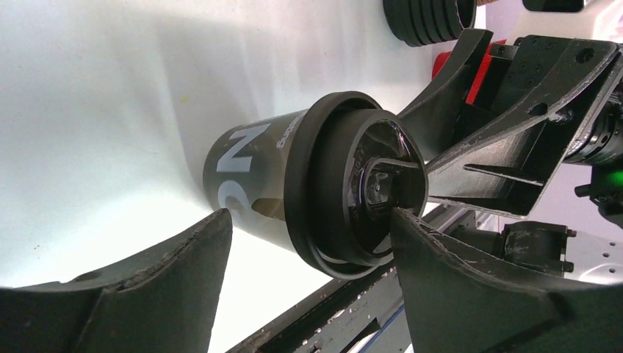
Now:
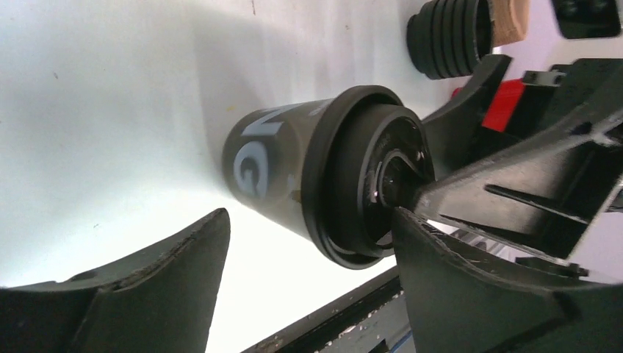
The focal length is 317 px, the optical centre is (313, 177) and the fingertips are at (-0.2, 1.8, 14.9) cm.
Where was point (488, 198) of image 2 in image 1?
[467, 176]
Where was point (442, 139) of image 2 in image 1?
[428, 124]
